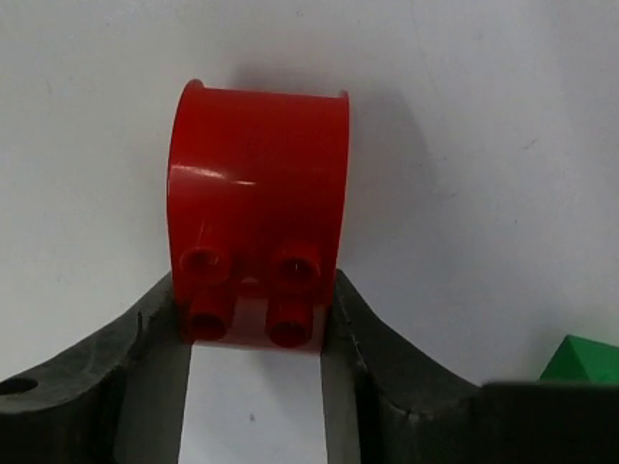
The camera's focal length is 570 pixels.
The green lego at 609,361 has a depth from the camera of 16 centimeters.
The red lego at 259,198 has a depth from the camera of 10 centimeters.
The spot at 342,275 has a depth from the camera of 14 centimeters.
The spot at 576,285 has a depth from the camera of 15 centimeters.
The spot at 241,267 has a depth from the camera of 11 centimeters.
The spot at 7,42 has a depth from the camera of 13 centimeters.
